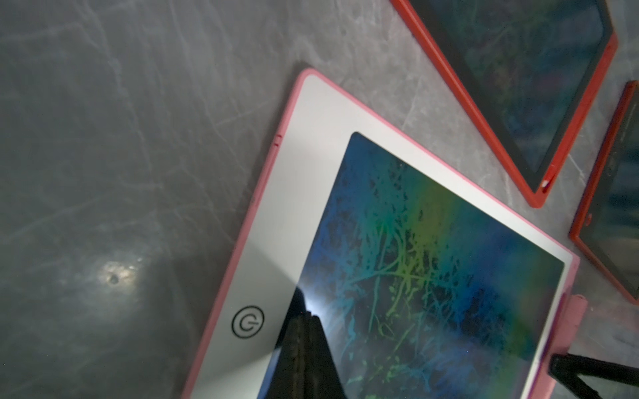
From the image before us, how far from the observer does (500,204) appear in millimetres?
135

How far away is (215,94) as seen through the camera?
2.96 inches

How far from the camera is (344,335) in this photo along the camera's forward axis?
0.10 m

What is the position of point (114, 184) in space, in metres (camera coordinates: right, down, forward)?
(-0.061, -0.004, 0.068)

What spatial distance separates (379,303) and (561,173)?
0.17 metres

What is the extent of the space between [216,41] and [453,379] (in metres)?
0.20

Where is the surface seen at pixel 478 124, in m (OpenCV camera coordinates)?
(0.090, -0.038, 0.122)

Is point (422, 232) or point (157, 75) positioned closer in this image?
point (157, 75)

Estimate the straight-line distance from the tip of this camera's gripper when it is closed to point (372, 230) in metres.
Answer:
0.05

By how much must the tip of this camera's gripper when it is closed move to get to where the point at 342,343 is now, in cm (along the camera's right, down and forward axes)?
(1.3, 1.1, 0.6)

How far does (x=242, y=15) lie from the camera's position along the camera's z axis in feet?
0.25

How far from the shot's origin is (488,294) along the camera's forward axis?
0.14 metres

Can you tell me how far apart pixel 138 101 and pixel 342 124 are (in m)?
0.07

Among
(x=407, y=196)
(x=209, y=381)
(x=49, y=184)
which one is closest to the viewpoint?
(x=49, y=184)

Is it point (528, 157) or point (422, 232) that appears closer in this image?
point (422, 232)

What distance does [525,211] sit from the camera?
15.0cm

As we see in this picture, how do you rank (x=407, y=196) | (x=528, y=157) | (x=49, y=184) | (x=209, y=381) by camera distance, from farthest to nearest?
(x=528, y=157) > (x=407, y=196) > (x=209, y=381) > (x=49, y=184)

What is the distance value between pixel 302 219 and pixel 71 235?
0.07 meters

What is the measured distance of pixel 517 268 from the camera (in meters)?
0.15

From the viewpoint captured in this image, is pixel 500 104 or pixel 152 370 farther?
pixel 500 104

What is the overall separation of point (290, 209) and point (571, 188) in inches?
8.64

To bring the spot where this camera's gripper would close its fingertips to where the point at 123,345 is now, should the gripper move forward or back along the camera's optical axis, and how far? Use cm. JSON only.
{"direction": "back", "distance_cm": 2.1}

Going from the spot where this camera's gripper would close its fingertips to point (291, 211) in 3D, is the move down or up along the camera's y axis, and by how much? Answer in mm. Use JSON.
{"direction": "up", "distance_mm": 46}

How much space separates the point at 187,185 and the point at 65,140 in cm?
3.3

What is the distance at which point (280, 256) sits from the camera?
0.285 ft

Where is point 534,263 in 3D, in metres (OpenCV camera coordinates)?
(0.156, 0.042, 0.156)

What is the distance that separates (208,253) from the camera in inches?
3.16
